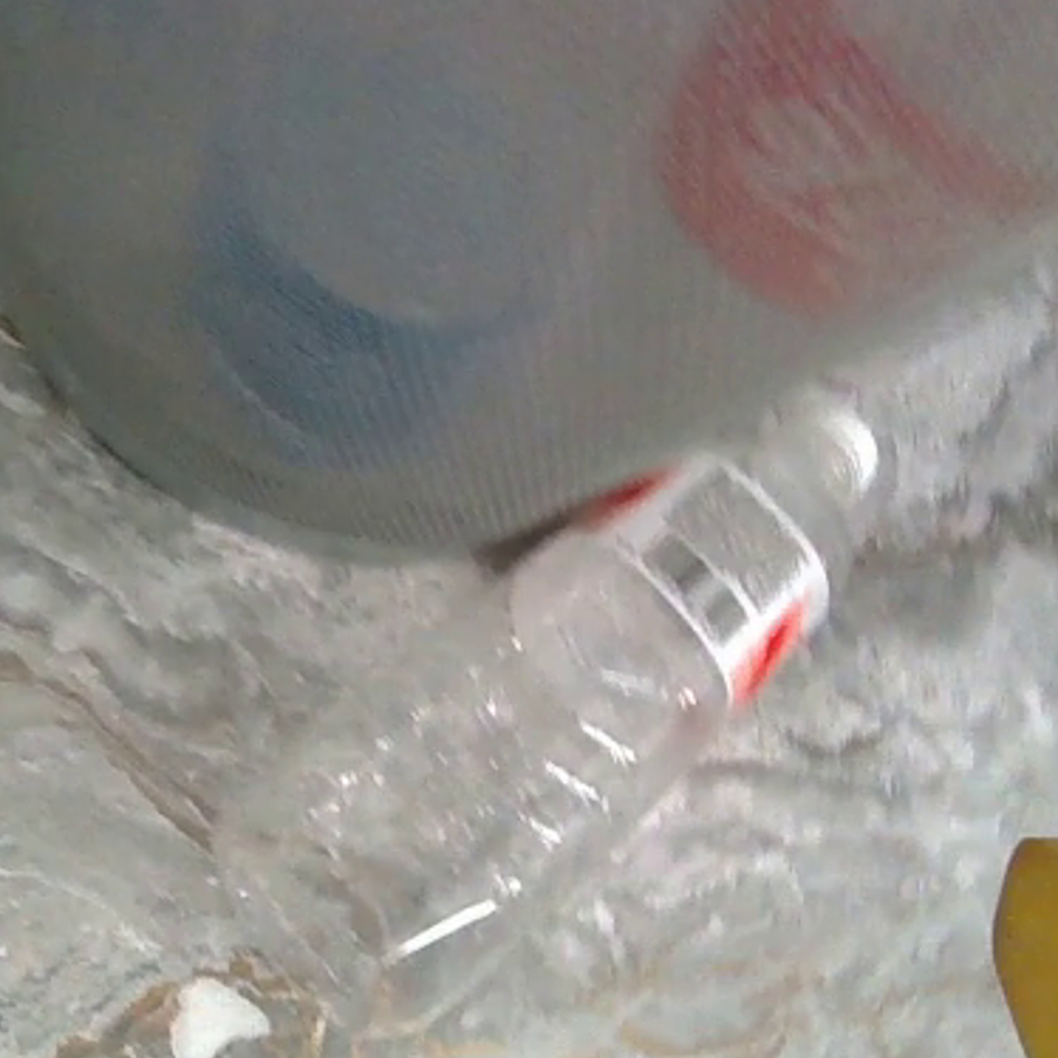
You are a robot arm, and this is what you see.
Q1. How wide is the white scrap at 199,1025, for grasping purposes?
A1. 0.017 meters.

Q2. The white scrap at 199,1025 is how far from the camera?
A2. 0.239 meters.

